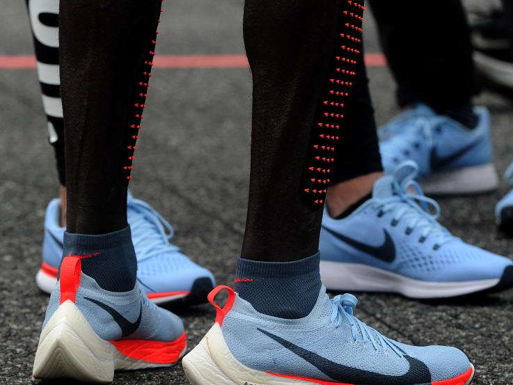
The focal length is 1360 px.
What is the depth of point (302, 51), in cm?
128.9
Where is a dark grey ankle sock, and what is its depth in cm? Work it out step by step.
Position in the image: (280, 285)
Edge pixels: (234, 283), (319, 287)
Size in pixels = sqrt((319 - 234)^2 + (287 - 283)^2) = 85 px
Physical size: about 8.5 cm
Distance = focal length * physical size / size in pixels = 1360 * 8.5 / 85 = 136.0 cm
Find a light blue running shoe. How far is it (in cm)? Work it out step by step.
Position in the image: (318, 363)
Edge pixels: (186, 354), (472, 375)
Size in pixels = sqrt((472 - 186)^2 + (375 - 354)^2) = 287 px
Physical size: about 29.2 cm
Distance = focal length * physical size / size in pixels = 1360 * 29.2 / 287 = 138.4 cm
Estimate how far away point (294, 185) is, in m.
1.320
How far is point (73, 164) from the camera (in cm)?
137.3
